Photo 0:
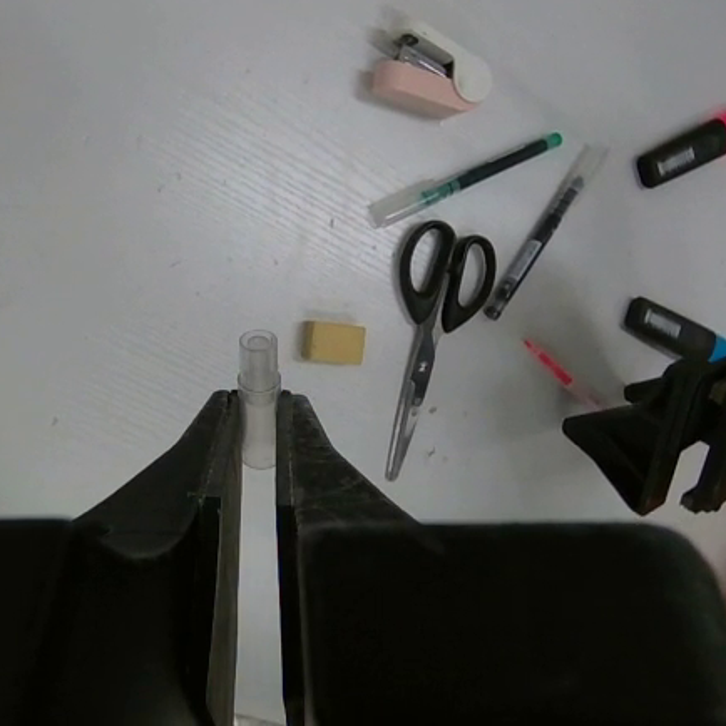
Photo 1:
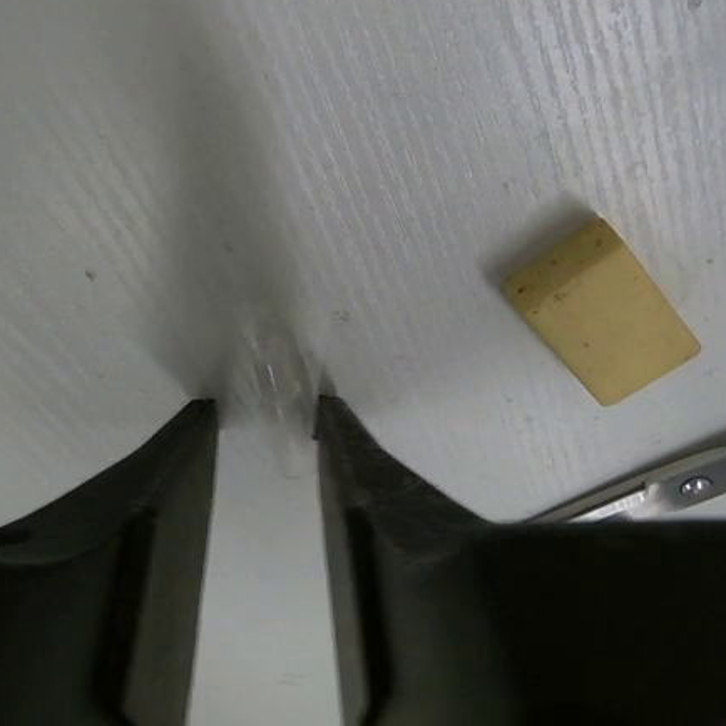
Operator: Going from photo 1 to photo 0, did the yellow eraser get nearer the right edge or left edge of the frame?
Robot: left edge
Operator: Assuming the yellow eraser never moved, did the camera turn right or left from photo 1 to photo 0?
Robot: right
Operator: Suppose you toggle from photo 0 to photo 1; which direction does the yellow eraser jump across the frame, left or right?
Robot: right
